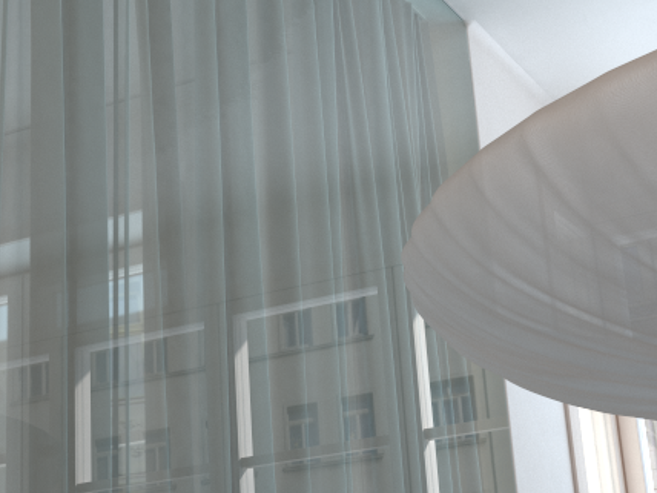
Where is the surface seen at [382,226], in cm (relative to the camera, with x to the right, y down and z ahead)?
(11, -4, 279)

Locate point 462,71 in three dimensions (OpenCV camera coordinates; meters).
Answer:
(0.34, -0.45, 3.45)

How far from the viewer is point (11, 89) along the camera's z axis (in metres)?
1.79

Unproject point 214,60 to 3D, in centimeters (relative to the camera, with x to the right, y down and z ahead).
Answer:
(-19, -31, 229)

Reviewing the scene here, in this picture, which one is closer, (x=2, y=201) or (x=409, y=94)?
(x=2, y=201)

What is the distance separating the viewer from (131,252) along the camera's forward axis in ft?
6.43

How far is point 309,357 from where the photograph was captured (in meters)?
2.39

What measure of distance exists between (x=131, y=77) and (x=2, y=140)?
13.6 inches

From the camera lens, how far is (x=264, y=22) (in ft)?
8.17

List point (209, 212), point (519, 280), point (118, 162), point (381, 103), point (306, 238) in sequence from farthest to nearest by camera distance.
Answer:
point (381, 103), point (306, 238), point (209, 212), point (118, 162), point (519, 280)

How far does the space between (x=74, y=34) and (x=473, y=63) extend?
1777 mm

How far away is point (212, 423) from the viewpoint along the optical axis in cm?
206

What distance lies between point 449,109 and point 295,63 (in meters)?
0.81

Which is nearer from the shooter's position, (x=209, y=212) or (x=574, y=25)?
(x=209, y=212)

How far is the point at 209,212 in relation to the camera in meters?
2.18

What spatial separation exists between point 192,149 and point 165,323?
1.03 feet

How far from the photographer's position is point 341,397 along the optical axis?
2.47m

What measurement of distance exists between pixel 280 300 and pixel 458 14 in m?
1.43

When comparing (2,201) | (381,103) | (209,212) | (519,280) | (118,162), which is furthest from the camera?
(381,103)

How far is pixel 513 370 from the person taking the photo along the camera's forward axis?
1.63 meters

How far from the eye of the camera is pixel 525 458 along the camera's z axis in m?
3.29

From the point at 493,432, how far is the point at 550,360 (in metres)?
1.66
